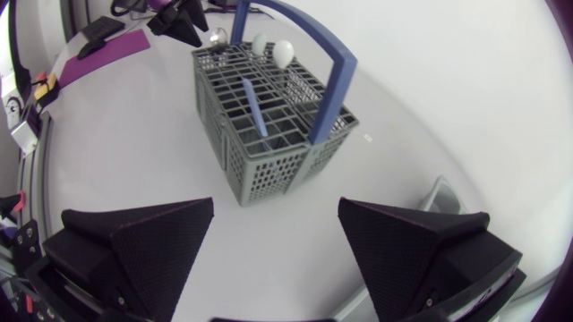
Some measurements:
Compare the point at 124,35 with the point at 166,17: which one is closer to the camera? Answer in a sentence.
Looking at the point at 124,35 and the point at 166,17, the camera sits closer to the point at 166,17.
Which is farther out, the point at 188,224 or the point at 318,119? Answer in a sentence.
Of the point at 188,224 and the point at 318,119, the camera is farther from the point at 318,119.
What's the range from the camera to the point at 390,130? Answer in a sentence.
Measured from the camera, the point at 390,130 is 0.445 meters away.
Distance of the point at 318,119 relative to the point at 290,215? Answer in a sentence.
Measured in 3D, the distance from the point at 290,215 to the point at 318,119 is 0.153 meters.
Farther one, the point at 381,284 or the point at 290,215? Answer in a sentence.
Looking at the point at 381,284 and the point at 290,215, the one further back is the point at 290,215.
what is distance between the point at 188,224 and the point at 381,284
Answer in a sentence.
The segment joining the point at 188,224 and the point at 381,284 has a length of 0.082 meters.
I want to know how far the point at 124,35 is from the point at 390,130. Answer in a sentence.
The point at 124,35 and the point at 390,130 are 0.948 meters apart.
